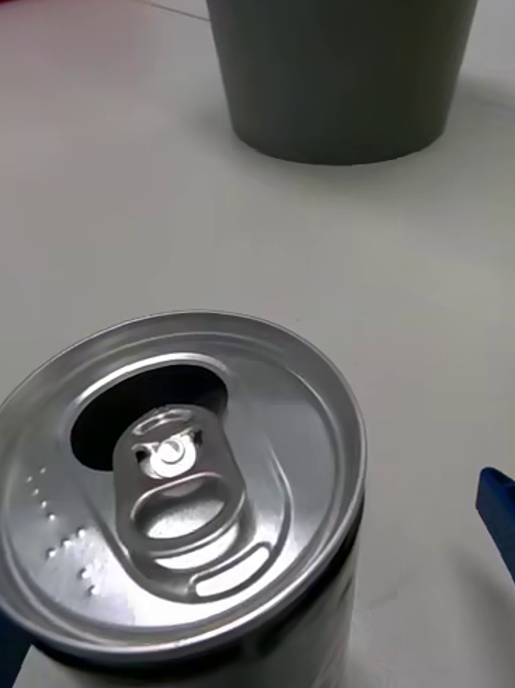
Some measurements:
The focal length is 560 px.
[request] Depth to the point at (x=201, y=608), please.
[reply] Its depth is about 6.1 centimetres.
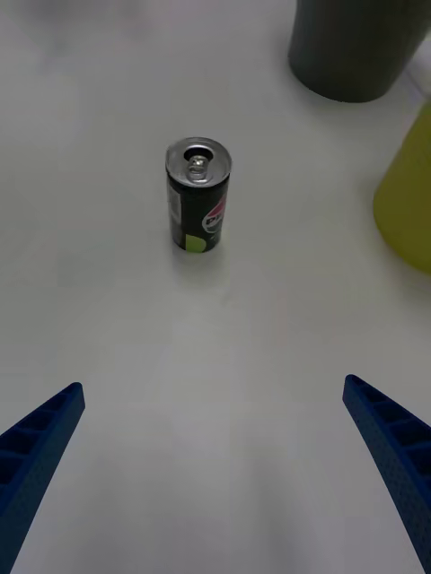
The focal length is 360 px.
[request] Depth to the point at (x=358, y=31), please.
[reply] Its depth is about 39.4 centimetres.
